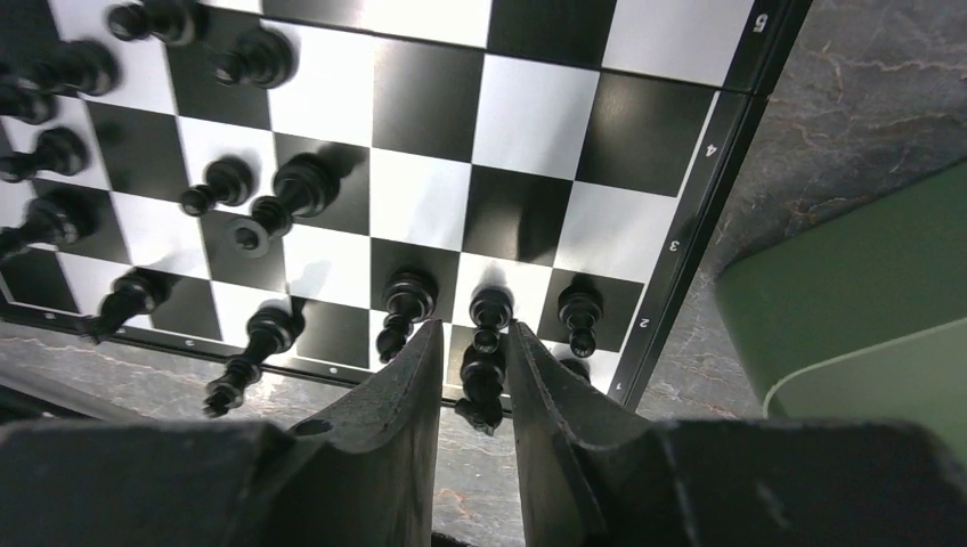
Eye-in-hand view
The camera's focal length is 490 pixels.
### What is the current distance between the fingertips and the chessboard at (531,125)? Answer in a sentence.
It measures 6 centimetres.

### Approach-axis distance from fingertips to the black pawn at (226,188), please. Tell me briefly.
About 4 centimetres along the axis.

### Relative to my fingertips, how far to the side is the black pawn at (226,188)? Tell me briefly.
Roughly 8 centimetres left.

